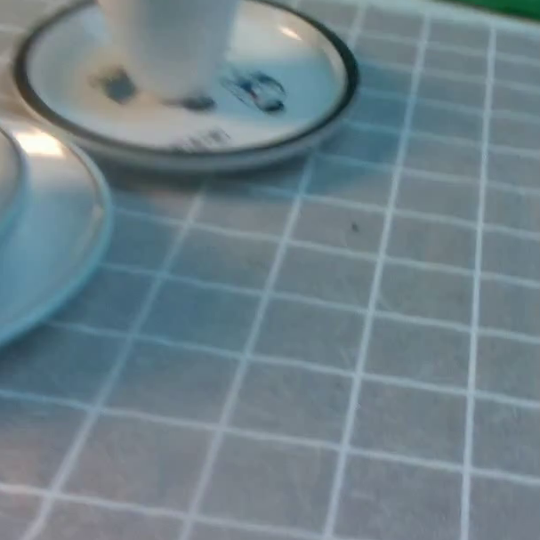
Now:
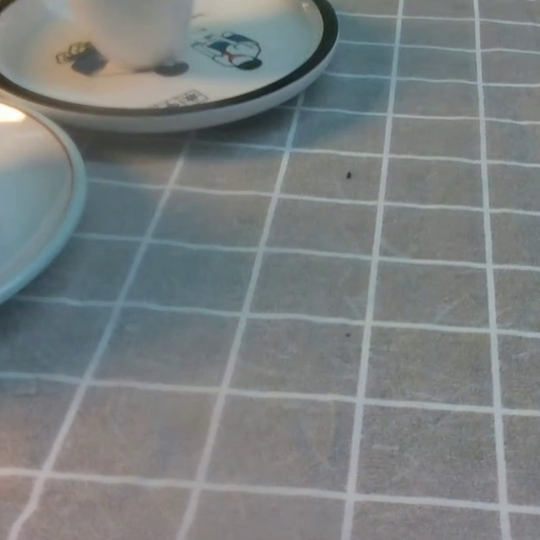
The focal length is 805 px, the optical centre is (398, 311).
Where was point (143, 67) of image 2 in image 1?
[173, 100]
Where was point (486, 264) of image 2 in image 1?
[471, 328]
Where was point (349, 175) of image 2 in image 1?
[354, 227]
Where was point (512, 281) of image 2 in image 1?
[493, 346]
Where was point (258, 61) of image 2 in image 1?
[281, 105]
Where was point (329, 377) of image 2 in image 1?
[318, 424]
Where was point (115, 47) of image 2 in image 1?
[148, 78]
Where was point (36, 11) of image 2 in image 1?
[76, 32]
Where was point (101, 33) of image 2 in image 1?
[136, 61]
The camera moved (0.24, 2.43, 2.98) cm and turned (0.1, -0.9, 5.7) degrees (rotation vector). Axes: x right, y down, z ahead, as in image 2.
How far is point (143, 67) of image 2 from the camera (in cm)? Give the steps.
In image 1: (173, 100)
Lens distortion: small
Corrected for the turn = (173, 100) rotated by (-0.1, 0.9, -5.7) degrees = (167, 125)
Parallax in y = 125 − 67 = 58 px
Pixels from centre = 125 − 311 = -186 px
Depth = (focal length × move down − pixels from centre × move ahead) / parallax = (805 × 2.43 − (-186) × 2.98) / 58 = (1956.15 − (-554.28)) / 58 = 2510.43 / 58 = 43.3 cm
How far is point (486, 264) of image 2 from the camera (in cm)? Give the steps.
In image 1: (471, 328)
Lens distortion: small
Corrected for the turn = (471, 328) rotated by (-0.1, 0.9, -5.7) degrees = (485, 321)
Parallax in y = 321 − 264 = 57 px
Pixels from centre = 321 − 311 = 10 px
Depth = (focal length × move down − pixels from centre × move ahead) / parallax = (805 × 2.43 − 10 × 2.98) / 57 = (1956.15 − 29.8) / 57 = 1926.35 / 57 = 33.8 cm
